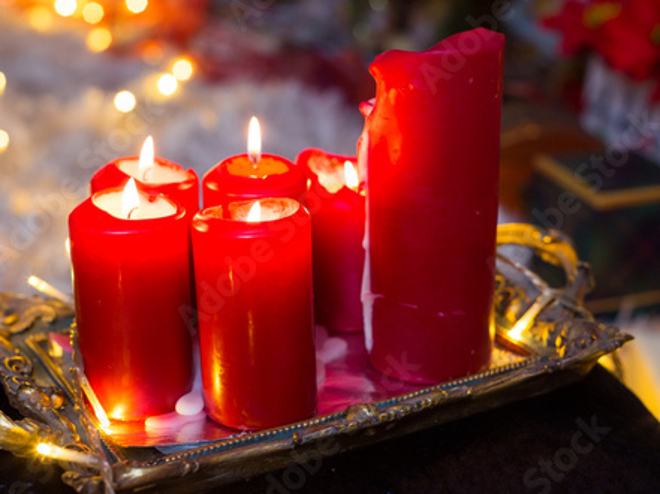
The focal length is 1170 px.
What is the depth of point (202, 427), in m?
0.592
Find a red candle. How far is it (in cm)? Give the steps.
Position in the image: (434, 208)
Edge pixels: (422, 382), (443, 41)
Span in the image = √((443 - 422)² + (382 - 41)²) = 342 px
Physical span ≈ 17.5 cm
Distance from the camera = focal length · physical span / span in the image = 1170 · 17.5 / 342 = 59.9 cm
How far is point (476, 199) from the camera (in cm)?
59.9
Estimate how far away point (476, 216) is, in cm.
60.2
